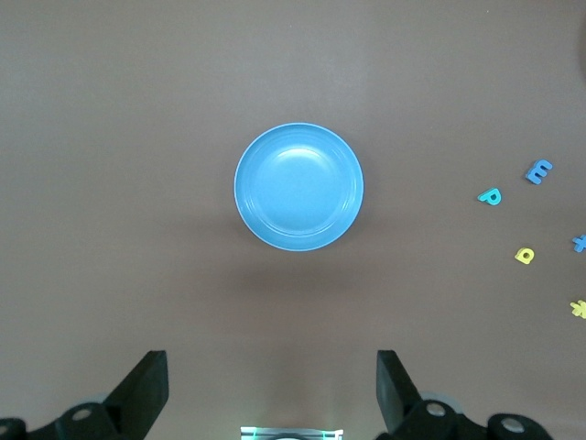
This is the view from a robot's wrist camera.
**Question:** In image space from the wrist cam, does the gripper go up or down toward the blue plate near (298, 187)?
A. down
B. up
**Answer:** B. up

**Question:** Side offset from my fingertips to the blue plate? [cm]
**Answer:** right by 1.4cm

